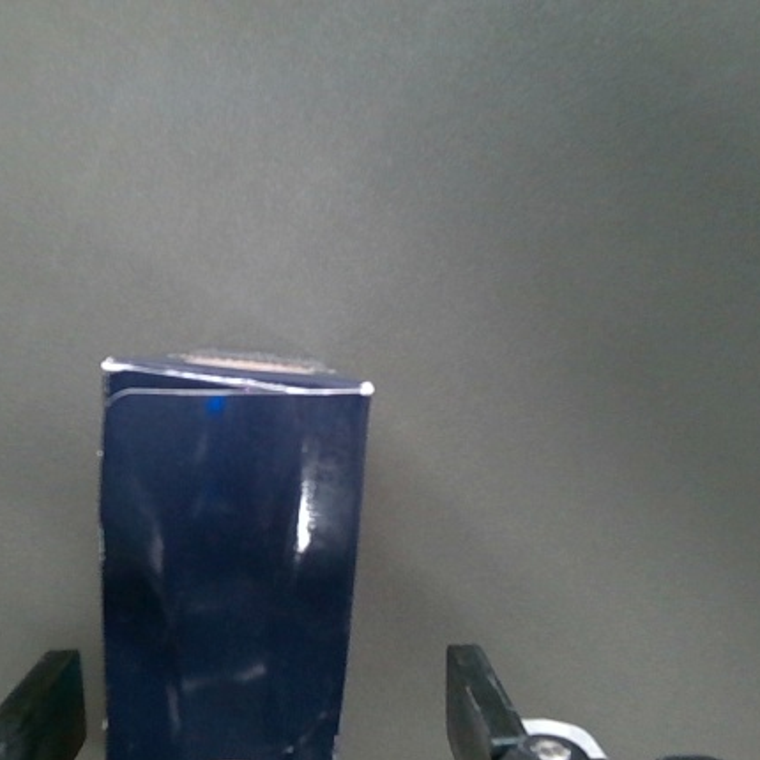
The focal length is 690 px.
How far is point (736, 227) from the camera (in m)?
0.238
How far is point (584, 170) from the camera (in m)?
0.233
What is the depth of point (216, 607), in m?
0.115
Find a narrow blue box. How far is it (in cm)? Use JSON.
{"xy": [230, 476], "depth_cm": 11.4}
